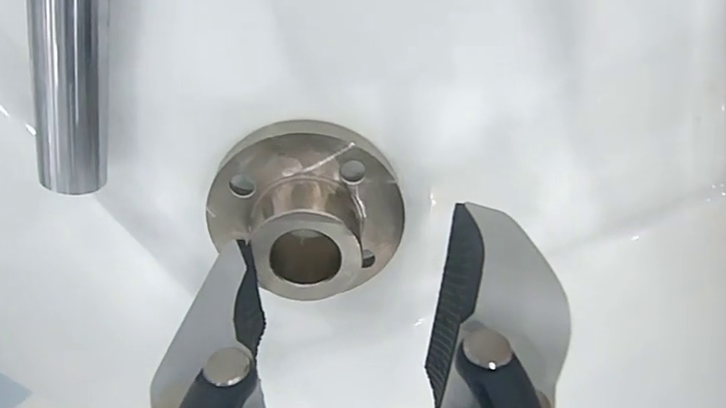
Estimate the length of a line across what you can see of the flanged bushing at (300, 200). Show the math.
Real span ≈ 5.2 cm
Opposite edges: (234, 147), (380, 266)
Span in pixels = √((380 − 234)² + (266 − 147)²) = 188 px
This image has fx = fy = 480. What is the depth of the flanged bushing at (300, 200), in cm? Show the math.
Distance from the camera = focal length × real span ÷ span in pixels = 480 × 5.2 ÷ 188 = 13.3 cm
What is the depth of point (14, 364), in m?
0.176
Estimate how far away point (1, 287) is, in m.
0.157
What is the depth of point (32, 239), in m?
0.149
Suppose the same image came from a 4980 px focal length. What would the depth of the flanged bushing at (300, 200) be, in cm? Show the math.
Distance from the camera = focal length × real span ÷ span in pixels = 4980 × 5.2 ÷ 188 = 137.7 cm
